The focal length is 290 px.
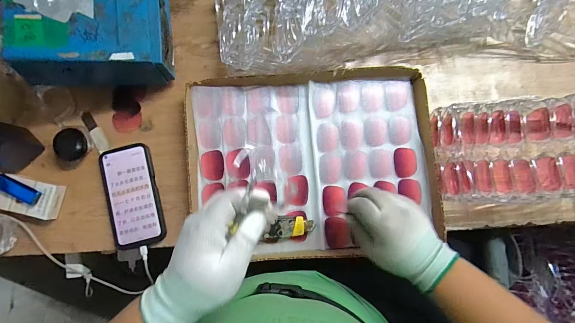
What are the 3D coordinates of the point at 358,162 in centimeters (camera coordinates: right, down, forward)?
(11.9, 0.1, 49.1)

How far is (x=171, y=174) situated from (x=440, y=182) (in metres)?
0.435

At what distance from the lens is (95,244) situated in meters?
0.489

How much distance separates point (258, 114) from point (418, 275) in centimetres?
33.2

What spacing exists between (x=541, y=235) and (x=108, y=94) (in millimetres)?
957

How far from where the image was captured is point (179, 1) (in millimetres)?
533

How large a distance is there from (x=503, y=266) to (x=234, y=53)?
0.591m

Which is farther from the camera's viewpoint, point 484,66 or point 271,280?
point 484,66

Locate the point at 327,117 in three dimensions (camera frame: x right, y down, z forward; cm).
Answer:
(6.8, -7.4, 49.7)

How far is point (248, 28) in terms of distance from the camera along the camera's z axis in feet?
1.478

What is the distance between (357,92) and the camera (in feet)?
1.627

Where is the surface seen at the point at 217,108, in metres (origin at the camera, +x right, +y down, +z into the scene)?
(-0.118, -0.089, 0.493)

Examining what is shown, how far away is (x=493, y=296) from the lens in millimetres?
311

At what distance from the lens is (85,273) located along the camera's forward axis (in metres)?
0.543

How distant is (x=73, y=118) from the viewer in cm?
50.8

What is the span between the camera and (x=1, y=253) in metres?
0.468

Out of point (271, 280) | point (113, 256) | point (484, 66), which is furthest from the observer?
point (113, 256)

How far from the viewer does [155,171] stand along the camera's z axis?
0.495 m

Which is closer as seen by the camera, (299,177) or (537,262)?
(299,177)

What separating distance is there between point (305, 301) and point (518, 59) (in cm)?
54.4

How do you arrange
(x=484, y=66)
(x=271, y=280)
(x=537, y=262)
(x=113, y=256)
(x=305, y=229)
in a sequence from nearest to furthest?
1. (x=271, y=280)
2. (x=305, y=229)
3. (x=484, y=66)
4. (x=113, y=256)
5. (x=537, y=262)

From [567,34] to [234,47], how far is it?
22.85 inches
